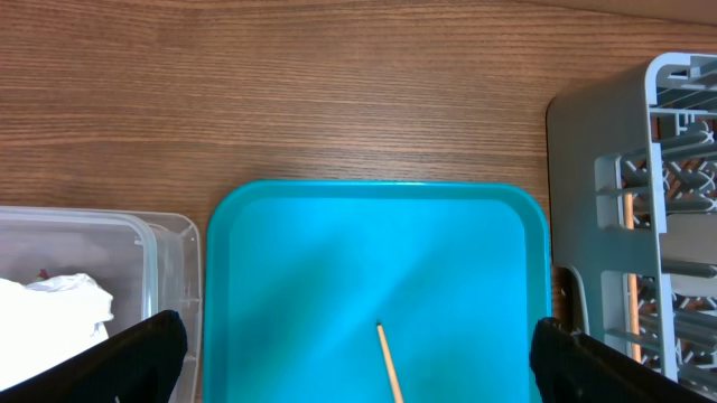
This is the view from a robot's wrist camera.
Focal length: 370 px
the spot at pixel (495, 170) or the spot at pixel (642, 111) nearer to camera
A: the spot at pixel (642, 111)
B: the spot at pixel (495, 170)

A

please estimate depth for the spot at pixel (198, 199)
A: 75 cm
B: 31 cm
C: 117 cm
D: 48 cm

B

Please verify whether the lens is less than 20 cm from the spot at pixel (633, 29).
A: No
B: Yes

A

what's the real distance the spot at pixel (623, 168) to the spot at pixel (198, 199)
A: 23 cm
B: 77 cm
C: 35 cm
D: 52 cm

C

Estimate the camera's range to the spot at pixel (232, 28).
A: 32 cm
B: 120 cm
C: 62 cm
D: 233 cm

A

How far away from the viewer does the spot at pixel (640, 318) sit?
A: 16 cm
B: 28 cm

B

